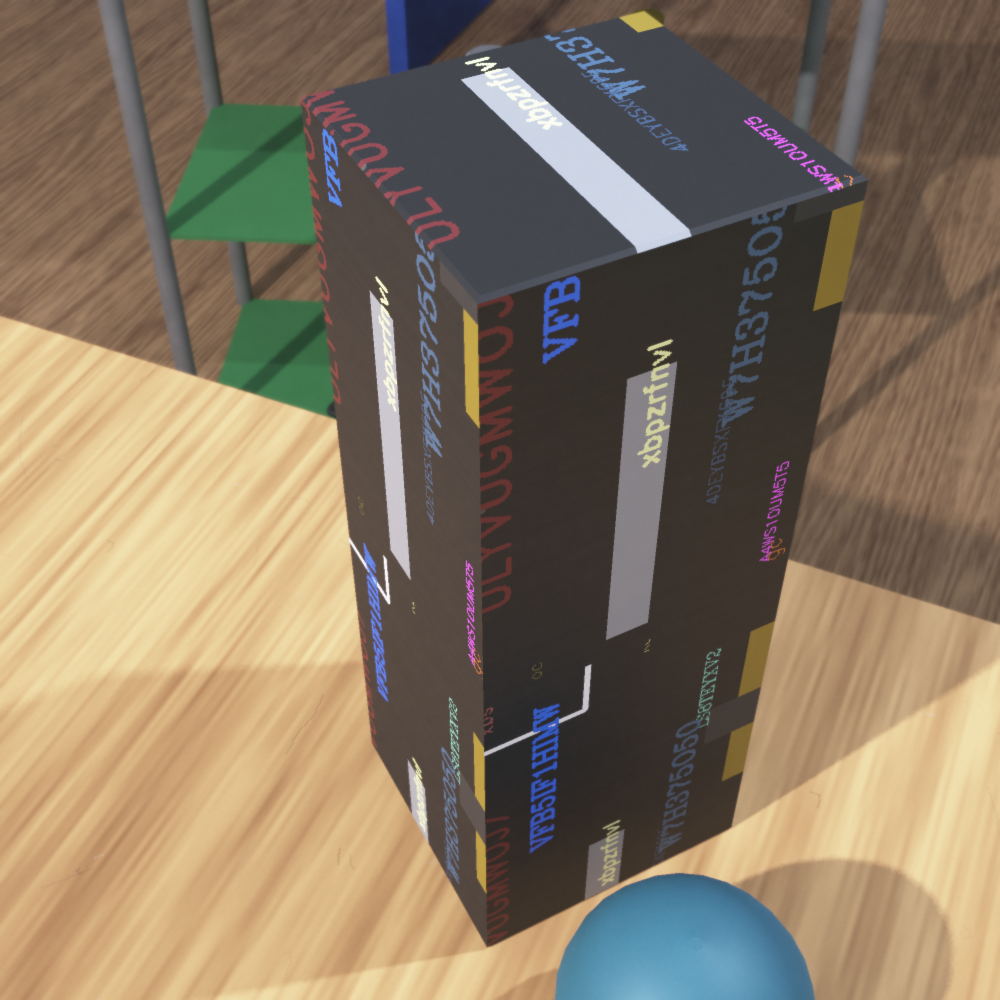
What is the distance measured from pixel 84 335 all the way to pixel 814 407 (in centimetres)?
163.5

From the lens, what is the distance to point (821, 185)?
0.23 m

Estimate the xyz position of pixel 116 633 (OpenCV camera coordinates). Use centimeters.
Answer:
(-11.5, 4.0, 41.8)

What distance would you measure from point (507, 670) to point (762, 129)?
0.365 ft

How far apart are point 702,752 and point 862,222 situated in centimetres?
174.9

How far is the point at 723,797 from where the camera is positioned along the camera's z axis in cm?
35.5

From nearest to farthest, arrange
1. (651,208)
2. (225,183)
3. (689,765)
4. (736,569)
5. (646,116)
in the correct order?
(651,208) → (646,116) → (736,569) → (689,765) → (225,183)

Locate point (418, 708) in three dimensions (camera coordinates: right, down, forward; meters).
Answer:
(-0.019, 0.049, 0.326)

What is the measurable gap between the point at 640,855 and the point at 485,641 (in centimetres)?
11.7

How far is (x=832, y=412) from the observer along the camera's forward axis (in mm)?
1672

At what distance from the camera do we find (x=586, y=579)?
265mm

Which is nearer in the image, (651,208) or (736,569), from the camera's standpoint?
(651,208)

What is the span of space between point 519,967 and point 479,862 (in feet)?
0.12

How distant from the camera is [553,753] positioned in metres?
0.30

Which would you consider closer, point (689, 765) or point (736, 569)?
point (736, 569)

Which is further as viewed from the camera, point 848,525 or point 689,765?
point 848,525

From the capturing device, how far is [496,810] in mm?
305

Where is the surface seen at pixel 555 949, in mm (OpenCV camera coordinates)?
(14, 111, 346)

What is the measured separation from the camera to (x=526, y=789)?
30.5cm

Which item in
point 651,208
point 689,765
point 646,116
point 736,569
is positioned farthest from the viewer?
point 689,765

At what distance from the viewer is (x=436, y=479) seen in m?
0.25

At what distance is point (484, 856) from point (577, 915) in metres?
0.05

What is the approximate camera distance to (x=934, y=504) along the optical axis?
156.0 cm
